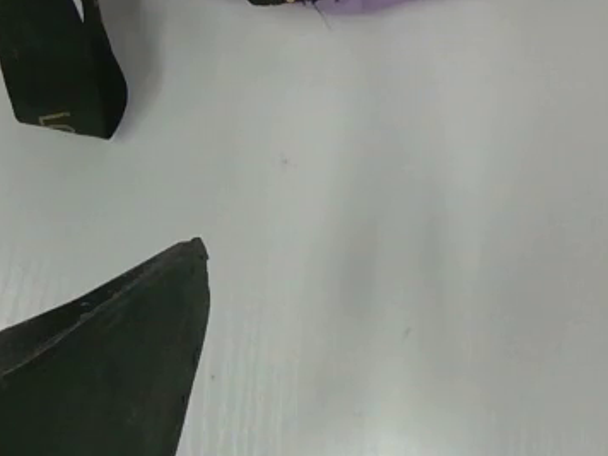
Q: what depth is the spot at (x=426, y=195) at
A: 11 in.
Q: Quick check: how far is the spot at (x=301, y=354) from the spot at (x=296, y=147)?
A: 3 in.
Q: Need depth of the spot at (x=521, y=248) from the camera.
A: 11 in.
